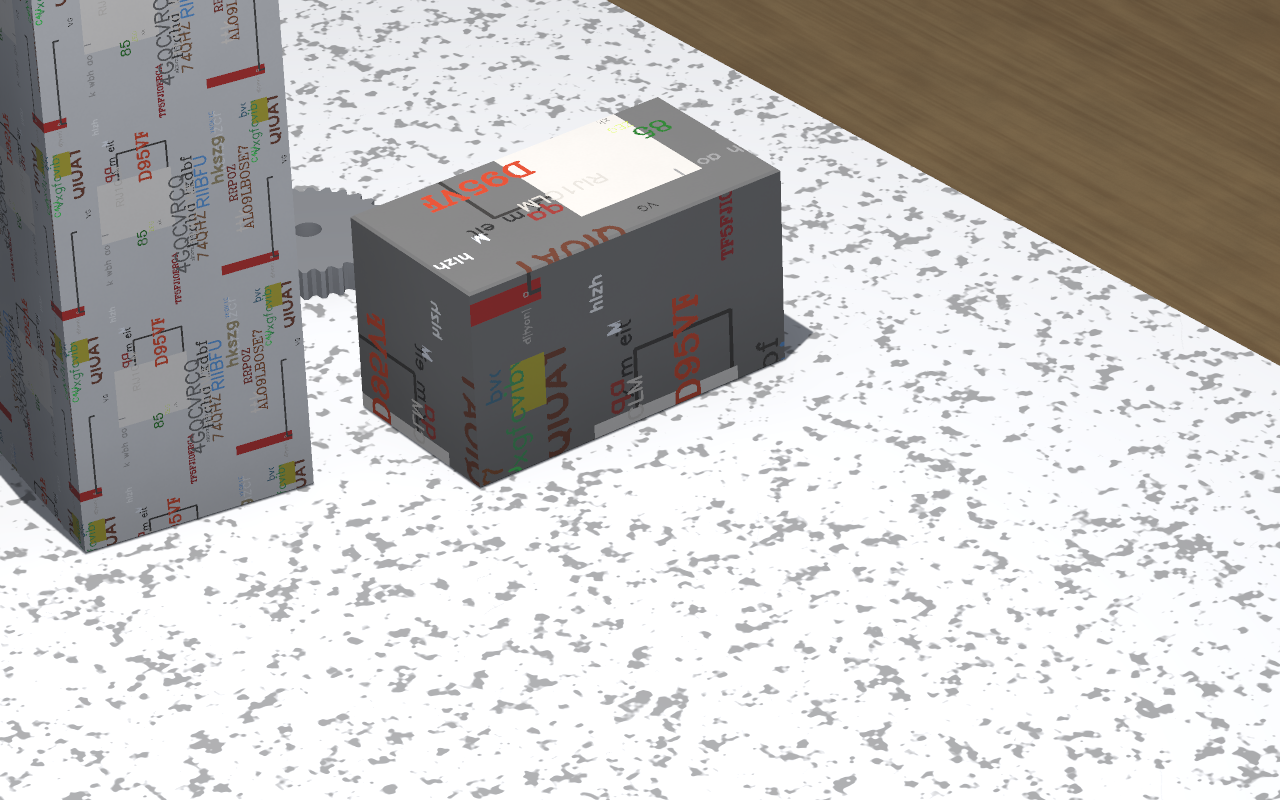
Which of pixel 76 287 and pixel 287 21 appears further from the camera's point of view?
pixel 287 21

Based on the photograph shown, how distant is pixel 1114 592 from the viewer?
169.4 cm

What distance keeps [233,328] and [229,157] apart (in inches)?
2.23

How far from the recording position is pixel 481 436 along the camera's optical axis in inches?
68.66

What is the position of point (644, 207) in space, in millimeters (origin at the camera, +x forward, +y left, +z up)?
(1758, -1, 58)

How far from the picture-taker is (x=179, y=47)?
5.459ft

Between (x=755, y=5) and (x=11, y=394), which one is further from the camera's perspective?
(x=755, y=5)

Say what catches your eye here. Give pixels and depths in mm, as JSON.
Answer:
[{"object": "box", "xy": [569, 289], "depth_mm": 1742}]

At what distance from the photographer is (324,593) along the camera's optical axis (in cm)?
170.7

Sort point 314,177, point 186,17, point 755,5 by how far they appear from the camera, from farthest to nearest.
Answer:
point 755,5, point 314,177, point 186,17

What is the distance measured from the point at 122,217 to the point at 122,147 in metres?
0.023

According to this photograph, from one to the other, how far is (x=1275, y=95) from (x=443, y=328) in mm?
1873

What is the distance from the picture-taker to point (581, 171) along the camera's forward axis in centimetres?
177.8

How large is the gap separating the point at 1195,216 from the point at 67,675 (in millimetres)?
1828

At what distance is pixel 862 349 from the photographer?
1815 millimetres

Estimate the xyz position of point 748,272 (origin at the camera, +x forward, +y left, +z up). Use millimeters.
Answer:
(1785, -33, 39)

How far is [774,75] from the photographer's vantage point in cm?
359.2

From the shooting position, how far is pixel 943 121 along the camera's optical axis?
3535 mm
